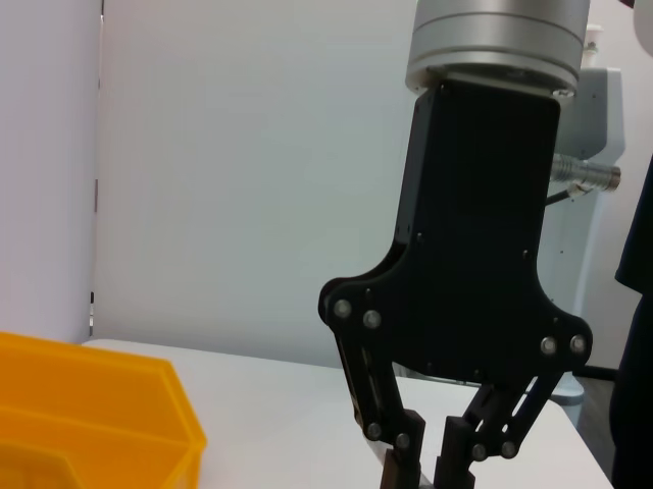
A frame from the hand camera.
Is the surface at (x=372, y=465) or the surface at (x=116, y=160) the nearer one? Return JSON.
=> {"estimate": "surface at (x=372, y=465)"}
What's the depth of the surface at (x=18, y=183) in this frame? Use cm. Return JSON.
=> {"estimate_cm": 63.3}
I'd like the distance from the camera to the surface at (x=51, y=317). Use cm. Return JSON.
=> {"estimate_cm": 74.2}
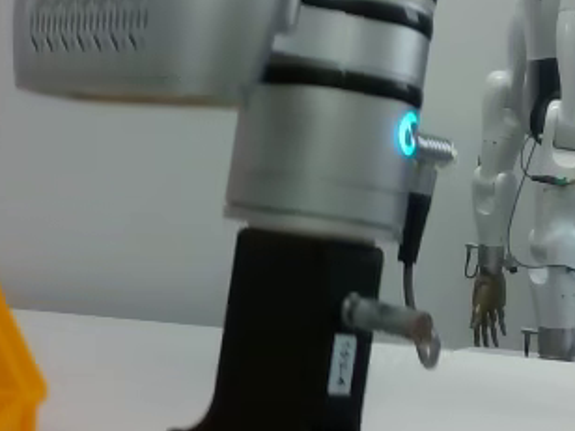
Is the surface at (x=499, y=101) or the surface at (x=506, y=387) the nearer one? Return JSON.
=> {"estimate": "surface at (x=506, y=387)"}
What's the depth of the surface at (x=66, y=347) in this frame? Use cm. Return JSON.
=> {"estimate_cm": 76.8}
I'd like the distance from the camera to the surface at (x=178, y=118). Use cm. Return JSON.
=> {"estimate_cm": 86.0}
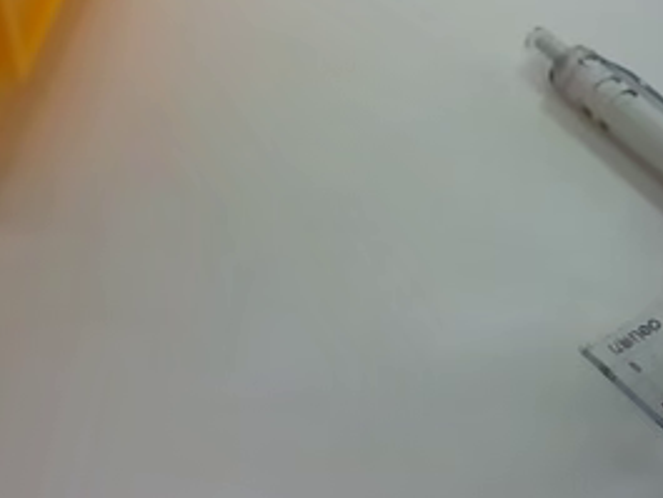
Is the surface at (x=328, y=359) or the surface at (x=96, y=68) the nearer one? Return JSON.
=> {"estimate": "surface at (x=328, y=359)"}
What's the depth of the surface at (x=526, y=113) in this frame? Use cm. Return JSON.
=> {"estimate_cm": 33.5}
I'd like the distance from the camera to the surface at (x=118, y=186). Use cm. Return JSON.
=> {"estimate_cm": 31.8}
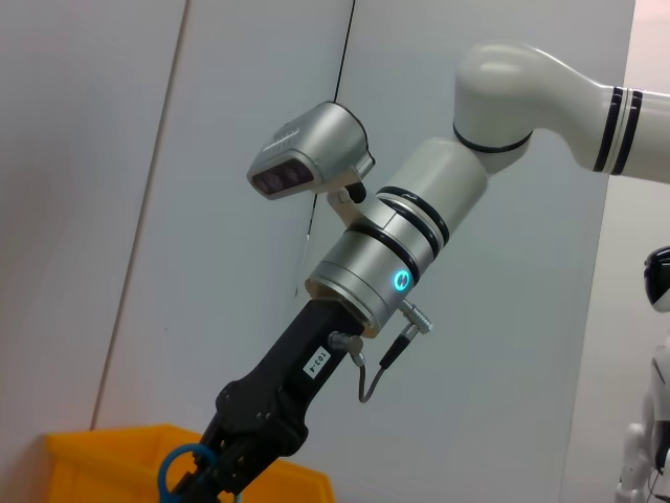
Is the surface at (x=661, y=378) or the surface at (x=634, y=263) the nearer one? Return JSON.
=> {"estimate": "surface at (x=661, y=378)"}
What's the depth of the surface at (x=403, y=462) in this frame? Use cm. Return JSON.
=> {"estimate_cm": 86.9}
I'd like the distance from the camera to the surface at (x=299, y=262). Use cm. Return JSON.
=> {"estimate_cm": 96.8}
